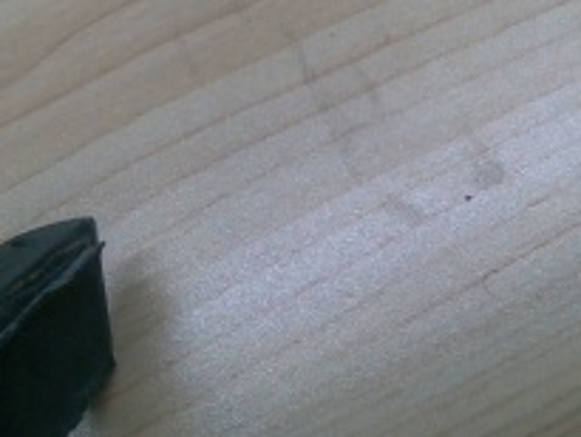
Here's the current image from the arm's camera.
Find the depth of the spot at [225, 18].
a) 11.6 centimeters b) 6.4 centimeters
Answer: a
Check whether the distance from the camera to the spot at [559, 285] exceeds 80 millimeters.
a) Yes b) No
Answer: a
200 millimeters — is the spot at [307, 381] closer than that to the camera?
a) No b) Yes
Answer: b
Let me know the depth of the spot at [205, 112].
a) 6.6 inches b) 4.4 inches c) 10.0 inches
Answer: b
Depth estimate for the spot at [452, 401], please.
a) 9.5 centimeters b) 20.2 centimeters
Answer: a
